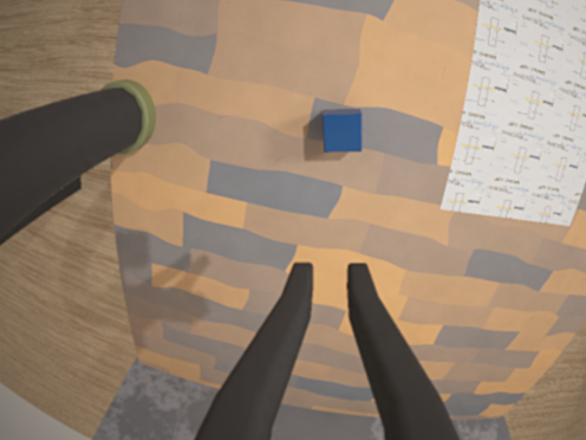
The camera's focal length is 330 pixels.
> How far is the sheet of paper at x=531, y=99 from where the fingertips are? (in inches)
13.3in.
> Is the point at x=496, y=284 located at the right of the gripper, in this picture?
Yes.
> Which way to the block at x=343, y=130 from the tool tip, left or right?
Right.
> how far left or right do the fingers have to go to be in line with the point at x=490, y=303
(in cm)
Right: 24.1cm.
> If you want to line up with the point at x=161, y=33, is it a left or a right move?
Left.
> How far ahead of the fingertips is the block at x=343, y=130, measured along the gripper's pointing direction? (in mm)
208mm.
